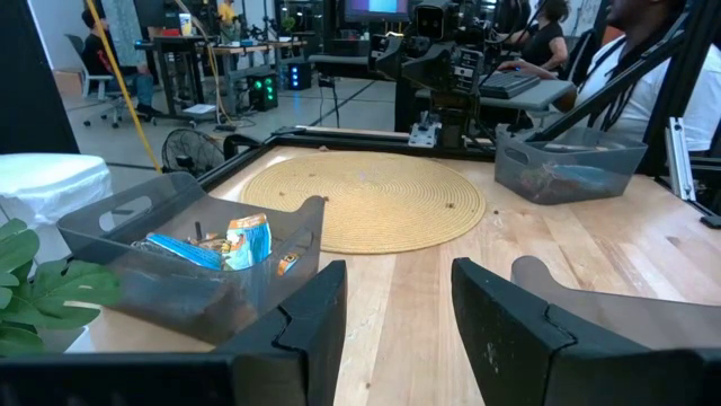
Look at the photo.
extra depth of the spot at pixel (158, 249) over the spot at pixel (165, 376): 30.7 cm
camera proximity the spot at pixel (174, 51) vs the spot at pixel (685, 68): The spot at pixel (685, 68)
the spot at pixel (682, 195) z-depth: 56.6 cm
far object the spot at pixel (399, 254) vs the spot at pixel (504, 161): The spot at pixel (504, 161)
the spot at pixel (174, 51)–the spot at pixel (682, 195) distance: 438.8 cm
